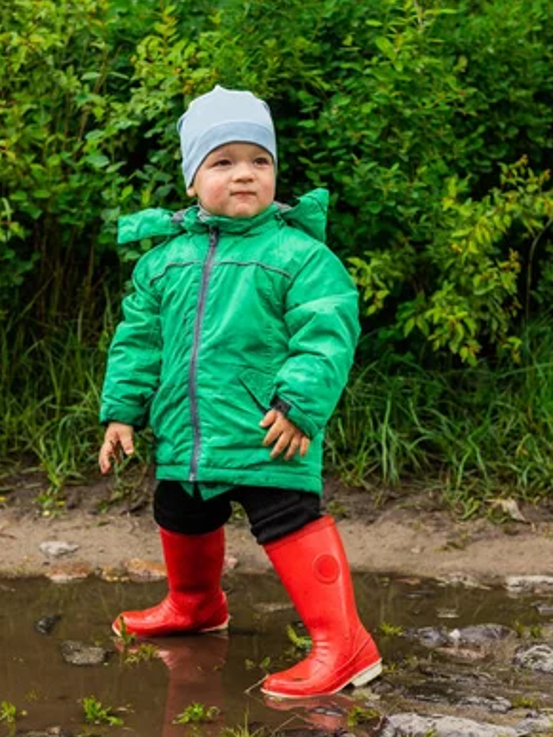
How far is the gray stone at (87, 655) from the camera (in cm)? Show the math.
Opposite edges: (61, 649), (107, 659)
Physical span ≈ 12.4 cm
Span in pixels = √((107 - 61)² + (659 - 649)²) = 47 px
Focal length ≈ 1440 px
Distance = focal length · physical span / span in pixels = 1440 · 12.4 / 47 = 379.9 cm
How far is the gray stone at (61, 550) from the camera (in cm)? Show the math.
Opposite edges: (39, 547), (78, 547)
Physical span ≈ 13.3 cm
Span in pixels = 78 - 39 = 39 px
Distance = focal length · physical span / span in pixels = 1440 · 13.3 / 39 = 491.1 cm
